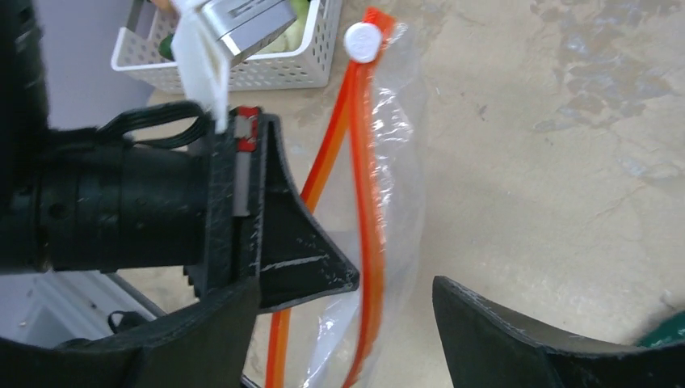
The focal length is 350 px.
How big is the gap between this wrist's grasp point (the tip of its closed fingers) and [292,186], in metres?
0.063

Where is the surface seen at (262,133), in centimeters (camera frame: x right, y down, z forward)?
(-3.9, -3.0, 16.1)

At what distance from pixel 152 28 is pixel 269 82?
8.67 inches

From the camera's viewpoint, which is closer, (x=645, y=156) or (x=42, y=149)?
(x=42, y=149)

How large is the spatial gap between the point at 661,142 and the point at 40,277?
2.627 ft

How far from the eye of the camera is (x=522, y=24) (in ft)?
1.213

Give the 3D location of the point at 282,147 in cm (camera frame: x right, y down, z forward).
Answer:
(-3.3, -2.5, 17.7)

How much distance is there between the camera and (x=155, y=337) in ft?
0.244

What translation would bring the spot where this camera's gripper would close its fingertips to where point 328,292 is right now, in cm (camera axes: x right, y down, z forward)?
(-1.0, 2.1, 6.5)

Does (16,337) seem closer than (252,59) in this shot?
No

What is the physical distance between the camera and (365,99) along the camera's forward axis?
0.161 metres

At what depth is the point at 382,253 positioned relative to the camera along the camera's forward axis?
161mm

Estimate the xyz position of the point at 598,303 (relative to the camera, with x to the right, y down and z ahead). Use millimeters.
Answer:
(212, 89, 295)

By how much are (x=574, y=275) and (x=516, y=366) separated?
0.285m

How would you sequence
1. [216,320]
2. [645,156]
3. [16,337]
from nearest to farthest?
1. [216,320]
2. [645,156]
3. [16,337]

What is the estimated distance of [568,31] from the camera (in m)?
0.352

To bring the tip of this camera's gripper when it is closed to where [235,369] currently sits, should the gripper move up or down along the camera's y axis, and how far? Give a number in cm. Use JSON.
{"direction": "down", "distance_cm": 2.1}

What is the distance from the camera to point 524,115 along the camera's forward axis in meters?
0.349

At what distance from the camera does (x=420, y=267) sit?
0.351 metres

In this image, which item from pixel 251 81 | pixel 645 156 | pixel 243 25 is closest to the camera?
pixel 243 25

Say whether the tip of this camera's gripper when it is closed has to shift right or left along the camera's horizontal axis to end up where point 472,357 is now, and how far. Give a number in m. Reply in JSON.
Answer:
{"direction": "right", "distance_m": 0.037}

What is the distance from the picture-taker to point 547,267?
1.027ft

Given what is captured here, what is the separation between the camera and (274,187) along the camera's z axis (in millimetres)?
181

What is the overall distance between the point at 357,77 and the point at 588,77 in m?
0.296

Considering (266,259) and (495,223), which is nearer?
(266,259)

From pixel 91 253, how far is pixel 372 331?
12.1 cm

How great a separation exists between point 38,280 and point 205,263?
0.573 meters
